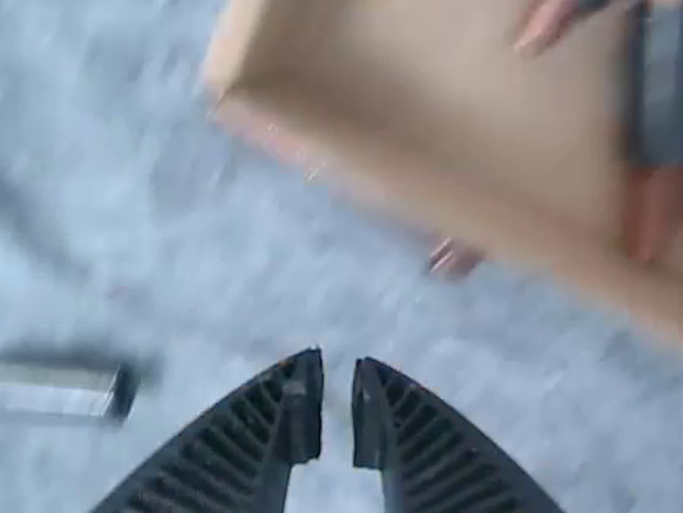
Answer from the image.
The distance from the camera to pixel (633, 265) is 195 millimetres.
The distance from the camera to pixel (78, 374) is 217 millimetres.
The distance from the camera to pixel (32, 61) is 192 millimetres.
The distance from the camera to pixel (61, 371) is 216 millimetres.
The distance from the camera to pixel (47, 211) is 202 millimetres.
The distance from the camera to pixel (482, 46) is 186 millimetres.
